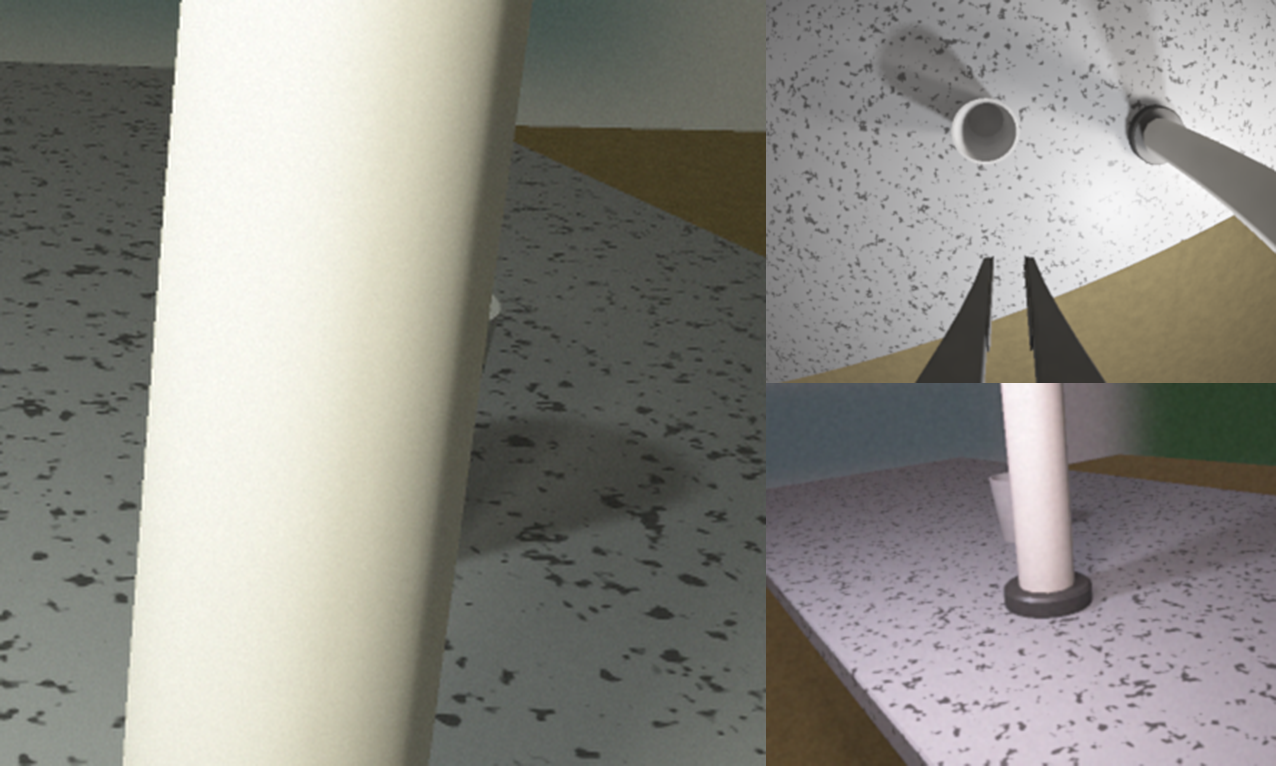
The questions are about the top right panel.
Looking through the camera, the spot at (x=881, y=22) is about 0.41 metres away.
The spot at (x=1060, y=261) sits 0.57 metres from the camera.
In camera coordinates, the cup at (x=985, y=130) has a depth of 0.48 metres.
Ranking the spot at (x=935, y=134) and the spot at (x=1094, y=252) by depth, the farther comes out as the spot at (x=1094, y=252).
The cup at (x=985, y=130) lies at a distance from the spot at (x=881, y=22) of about 0.21 metres.
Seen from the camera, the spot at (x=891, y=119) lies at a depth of 0.46 metres.
